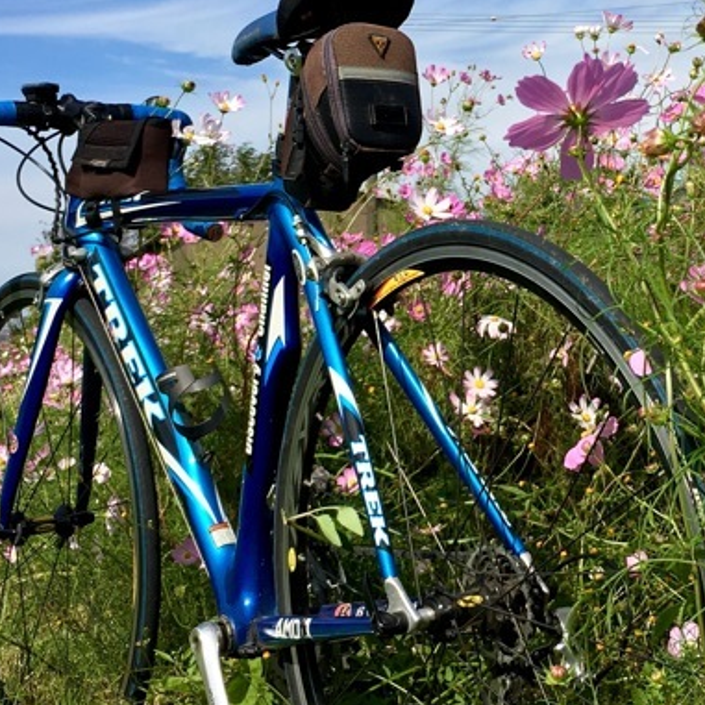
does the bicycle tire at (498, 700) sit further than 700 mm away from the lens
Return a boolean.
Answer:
true
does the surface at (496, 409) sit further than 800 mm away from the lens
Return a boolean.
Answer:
true
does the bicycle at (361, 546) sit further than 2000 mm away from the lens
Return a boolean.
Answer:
false
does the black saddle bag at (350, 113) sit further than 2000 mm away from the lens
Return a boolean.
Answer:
false
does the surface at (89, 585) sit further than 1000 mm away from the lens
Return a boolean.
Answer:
true
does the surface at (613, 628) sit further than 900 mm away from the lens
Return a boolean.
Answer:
true
